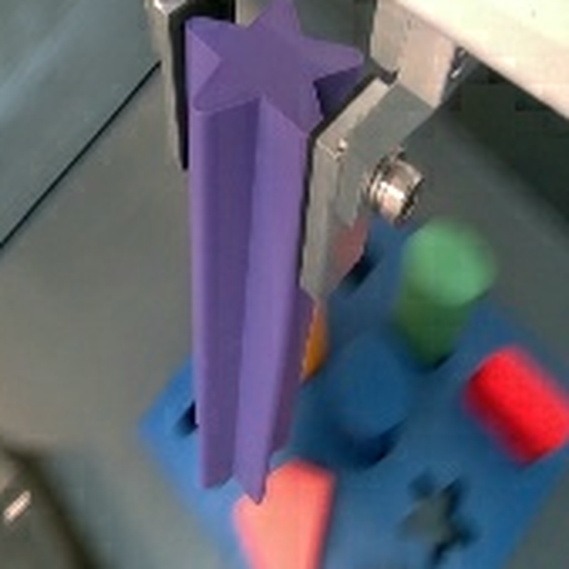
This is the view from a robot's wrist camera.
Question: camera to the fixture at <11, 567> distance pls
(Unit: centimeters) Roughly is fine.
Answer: about 41 centimeters

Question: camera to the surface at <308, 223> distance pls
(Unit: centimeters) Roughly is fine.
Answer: about 12 centimeters

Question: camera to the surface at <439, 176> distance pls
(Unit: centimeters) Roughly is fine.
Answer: about 47 centimeters

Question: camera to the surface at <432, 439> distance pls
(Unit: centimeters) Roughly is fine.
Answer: about 37 centimeters

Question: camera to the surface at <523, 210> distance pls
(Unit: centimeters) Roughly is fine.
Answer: about 46 centimeters

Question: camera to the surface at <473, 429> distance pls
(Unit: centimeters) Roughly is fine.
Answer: about 37 centimeters

